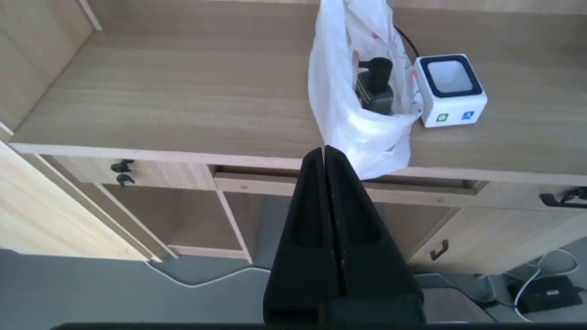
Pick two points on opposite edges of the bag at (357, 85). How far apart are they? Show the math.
True span: about 19.1 cm
Endpoints: (309, 100), (413, 70)
Span in pixels = sqrt((413 - 309)^2 + (100 - 70)^2) = 108 px
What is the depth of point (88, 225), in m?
0.75
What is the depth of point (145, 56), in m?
0.61
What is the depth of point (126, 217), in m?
0.79
